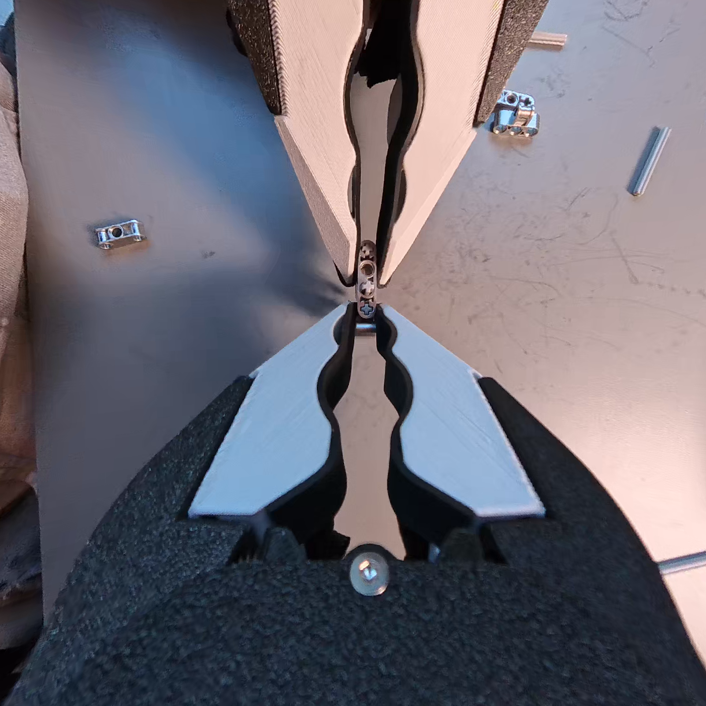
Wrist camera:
- Between point (304, 116) and point (377, 78), which is further from where the shot was taken?
- Point (377, 78).
- Measure point (375, 490) to point (304, 116), straight line. Report lengths in metres.
- 0.158 metres.
- How far does point (323, 545) lie from the point of view of this shot (metres)?
- 0.176 metres.
- What depth would a depth sensor at the camera report for point (111, 118) (metres)?
- 0.188 metres.
- Let me know the depth of point (577, 139). Report lengths in metres.
- 0.181 metres.
- What's the straight distance from point (169, 198) over to point (577, 139) (metres)?
- 0.217 metres.
